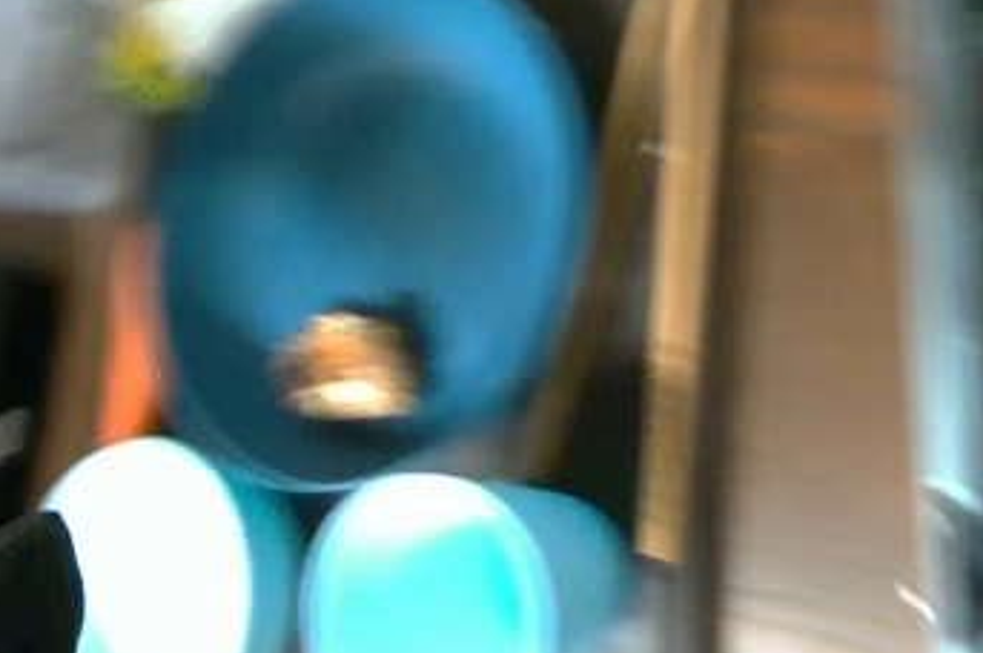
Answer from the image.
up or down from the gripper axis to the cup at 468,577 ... down
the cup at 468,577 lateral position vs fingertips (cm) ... left: 3
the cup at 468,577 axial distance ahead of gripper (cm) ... 16
